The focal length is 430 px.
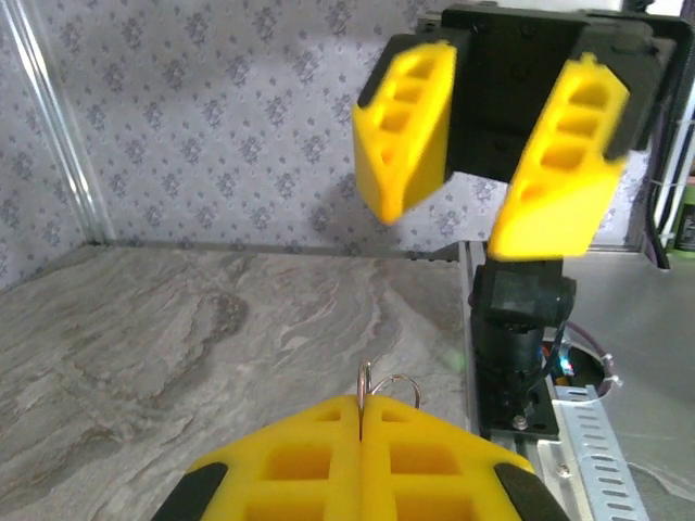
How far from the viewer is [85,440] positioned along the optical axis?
0.407 meters

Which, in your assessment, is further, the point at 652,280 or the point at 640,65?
the point at 652,280

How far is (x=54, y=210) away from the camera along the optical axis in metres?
0.798

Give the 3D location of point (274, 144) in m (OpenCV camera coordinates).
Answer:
(-0.137, -0.203, 0.740)

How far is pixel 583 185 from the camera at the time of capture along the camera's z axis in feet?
0.367

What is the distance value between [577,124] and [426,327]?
0.435 m

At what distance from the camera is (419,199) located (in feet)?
0.513

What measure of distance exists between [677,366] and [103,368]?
0.646m

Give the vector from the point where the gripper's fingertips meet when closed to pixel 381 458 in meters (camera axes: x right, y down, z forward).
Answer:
(0.003, -0.004, -0.027)

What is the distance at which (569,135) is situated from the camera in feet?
0.410

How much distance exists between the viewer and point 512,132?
0.578 ft

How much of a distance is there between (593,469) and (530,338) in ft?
0.391

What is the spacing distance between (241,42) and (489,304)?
56.7 cm

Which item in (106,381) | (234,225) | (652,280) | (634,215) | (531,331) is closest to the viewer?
(531,331)

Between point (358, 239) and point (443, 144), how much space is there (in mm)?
625

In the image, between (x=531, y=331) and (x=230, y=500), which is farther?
(x=531, y=331)

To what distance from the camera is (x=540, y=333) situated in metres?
0.413

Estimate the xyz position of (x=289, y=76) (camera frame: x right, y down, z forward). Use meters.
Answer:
(-0.102, -0.298, 0.683)

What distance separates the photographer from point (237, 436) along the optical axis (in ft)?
1.323

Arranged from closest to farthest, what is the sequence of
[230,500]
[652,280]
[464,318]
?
[230,500]
[464,318]
[652,280]

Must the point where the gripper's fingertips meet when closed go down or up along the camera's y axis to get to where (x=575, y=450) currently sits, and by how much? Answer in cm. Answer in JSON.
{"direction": "down", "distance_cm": 13.2}

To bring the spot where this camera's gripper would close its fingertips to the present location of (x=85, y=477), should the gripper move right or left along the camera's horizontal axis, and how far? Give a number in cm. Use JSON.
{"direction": "left", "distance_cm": 23.8}

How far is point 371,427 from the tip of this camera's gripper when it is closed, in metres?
0.019

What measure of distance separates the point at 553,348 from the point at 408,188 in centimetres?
38.6

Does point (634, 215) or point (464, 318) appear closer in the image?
point (464, 318)

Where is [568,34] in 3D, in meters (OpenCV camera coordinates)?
(0.074, -0.078, 0.144)

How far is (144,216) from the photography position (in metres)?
0.862
